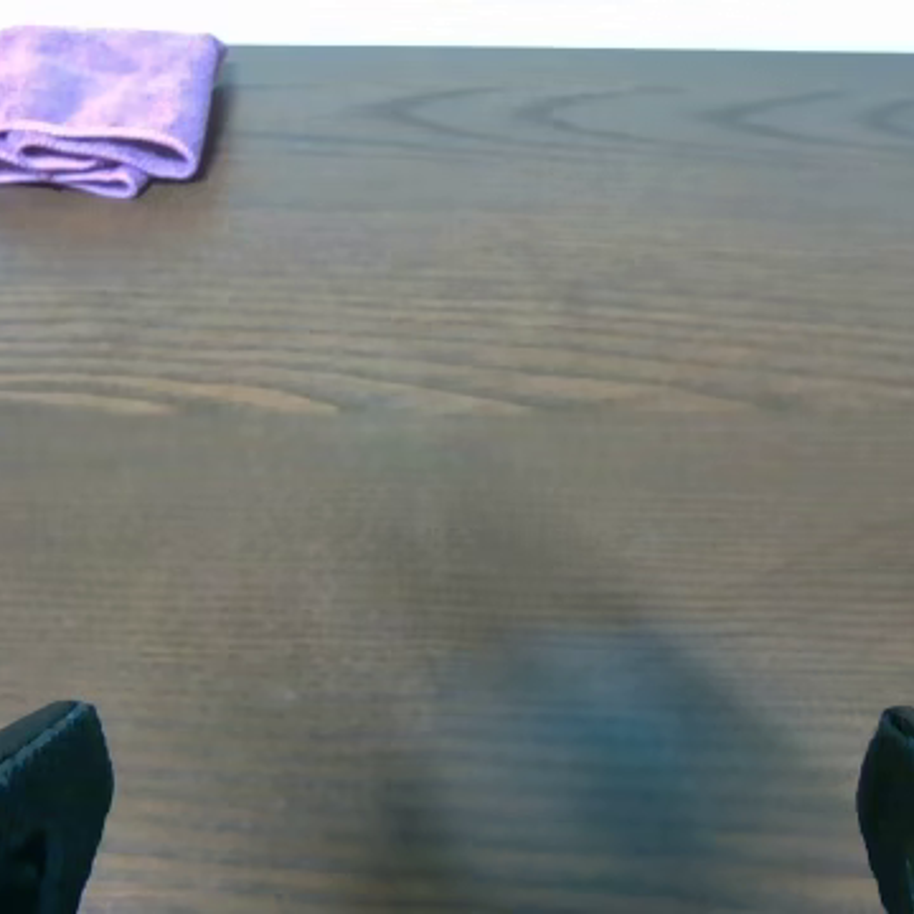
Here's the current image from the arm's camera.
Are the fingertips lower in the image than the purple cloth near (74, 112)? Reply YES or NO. YES
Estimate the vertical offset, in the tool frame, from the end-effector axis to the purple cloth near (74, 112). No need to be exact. up: 0.05 meters
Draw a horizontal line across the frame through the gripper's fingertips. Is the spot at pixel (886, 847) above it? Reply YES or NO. NO
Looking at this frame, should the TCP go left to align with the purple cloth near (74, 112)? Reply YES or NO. YES
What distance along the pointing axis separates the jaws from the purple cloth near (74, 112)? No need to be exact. 0.36 meters
